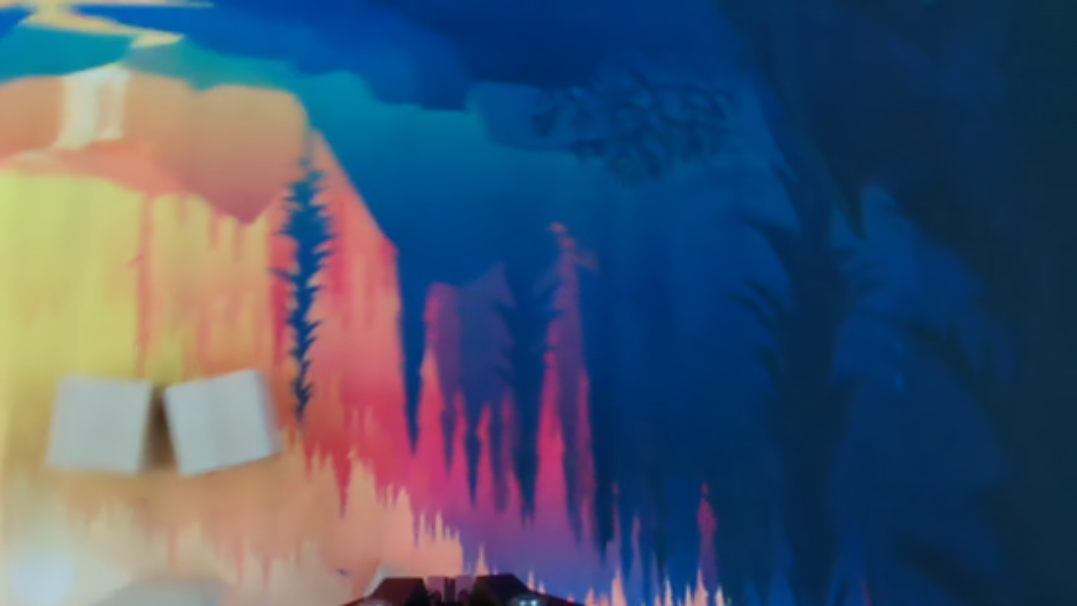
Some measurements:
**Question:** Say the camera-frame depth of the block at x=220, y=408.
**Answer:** approx. 29.9 centimeters

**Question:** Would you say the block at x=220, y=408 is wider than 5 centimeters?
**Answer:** no

